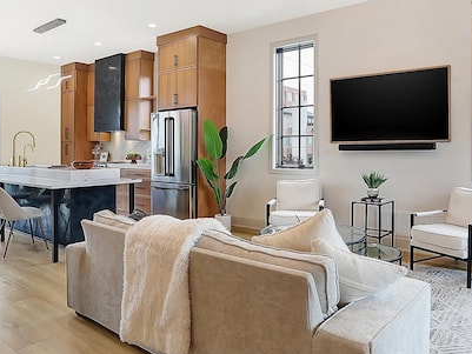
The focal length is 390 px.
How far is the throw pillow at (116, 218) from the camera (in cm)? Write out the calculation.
Opposite edges: (94, 214), (133, 224)
Real span ~ 25.5 cm
Apparent span = sqrt((133 - 94)**2 + (224 - 214)**2) = 40 px
Distance = focal length * real span / apparent span = 390 * 25.5 / 40 = 248.6 cm
